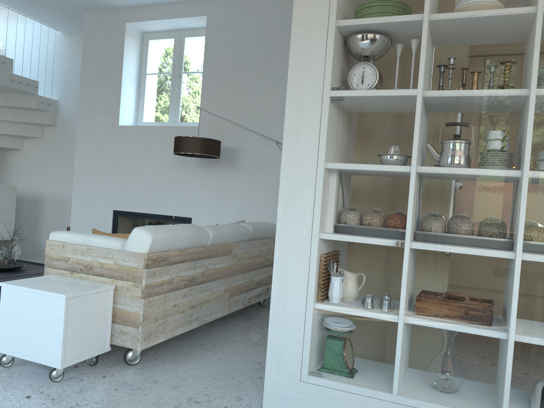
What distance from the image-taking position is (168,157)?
540 cm

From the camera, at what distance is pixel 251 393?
8.54 feet

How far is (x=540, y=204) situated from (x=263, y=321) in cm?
272

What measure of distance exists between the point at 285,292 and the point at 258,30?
3.51 meters

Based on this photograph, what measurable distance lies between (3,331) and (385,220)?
7.17 feet

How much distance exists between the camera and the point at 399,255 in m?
2.14

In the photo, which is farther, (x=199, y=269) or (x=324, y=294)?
(x=199, y=269)

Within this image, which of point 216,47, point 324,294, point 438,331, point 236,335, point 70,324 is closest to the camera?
point 438,331

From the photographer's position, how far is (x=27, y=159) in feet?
22.9

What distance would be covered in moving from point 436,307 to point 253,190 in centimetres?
311

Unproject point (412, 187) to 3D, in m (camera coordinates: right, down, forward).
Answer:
(0.63, -0.10, 2.11)

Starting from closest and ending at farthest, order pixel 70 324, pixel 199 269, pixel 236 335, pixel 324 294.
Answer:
pixel 324 294
pixel 70 324
pixel 199 269
pixel 236 335

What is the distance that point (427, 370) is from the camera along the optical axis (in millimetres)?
2093

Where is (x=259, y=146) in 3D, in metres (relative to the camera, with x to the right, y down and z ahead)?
(-0.13, -0.67, 4.97)

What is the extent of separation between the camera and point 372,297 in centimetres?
219

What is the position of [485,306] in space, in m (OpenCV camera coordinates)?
(0.91, 0.41, 2.01)

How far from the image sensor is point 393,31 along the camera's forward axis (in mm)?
2163

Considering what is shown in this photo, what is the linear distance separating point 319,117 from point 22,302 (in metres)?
1.90

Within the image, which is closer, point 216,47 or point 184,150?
point 184,150

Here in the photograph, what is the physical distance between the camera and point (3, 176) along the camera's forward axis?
717cm

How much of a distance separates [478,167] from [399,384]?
3.38 feet

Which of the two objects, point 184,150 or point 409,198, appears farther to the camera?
point 184,150

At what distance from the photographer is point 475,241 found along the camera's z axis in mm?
2023
